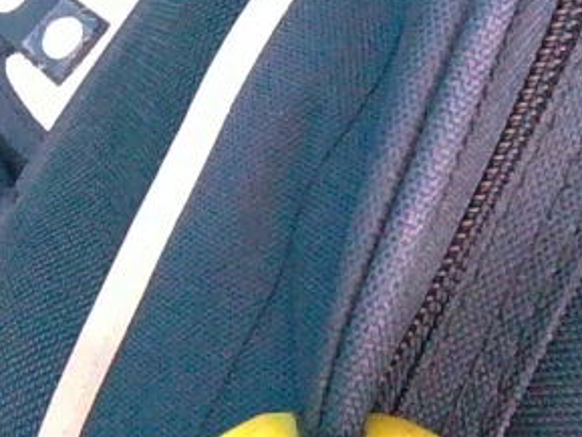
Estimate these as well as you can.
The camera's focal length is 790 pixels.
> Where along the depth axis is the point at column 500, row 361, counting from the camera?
about 93 mm
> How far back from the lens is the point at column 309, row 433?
about 85 mm
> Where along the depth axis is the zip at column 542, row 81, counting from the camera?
about 89 mm
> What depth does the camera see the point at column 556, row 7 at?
about 88 mm
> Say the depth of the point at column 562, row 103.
about 90 mm
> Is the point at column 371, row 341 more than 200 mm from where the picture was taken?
no
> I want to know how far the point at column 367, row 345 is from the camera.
about 85 mm
